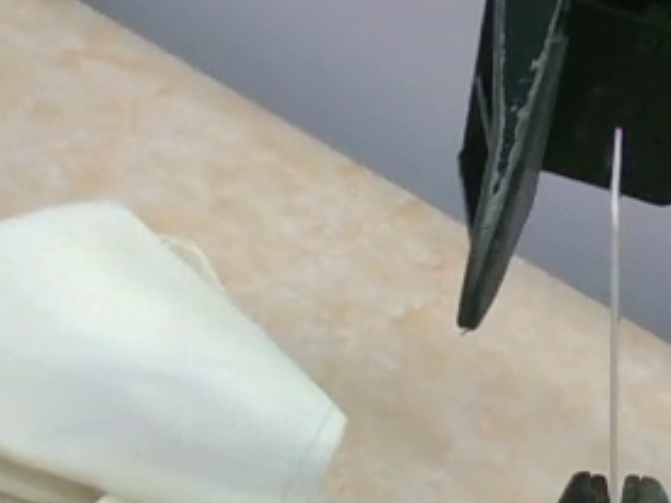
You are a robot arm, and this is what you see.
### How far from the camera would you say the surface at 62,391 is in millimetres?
429mm

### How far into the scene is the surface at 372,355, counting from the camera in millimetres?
576mm

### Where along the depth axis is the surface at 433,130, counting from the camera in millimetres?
838mm

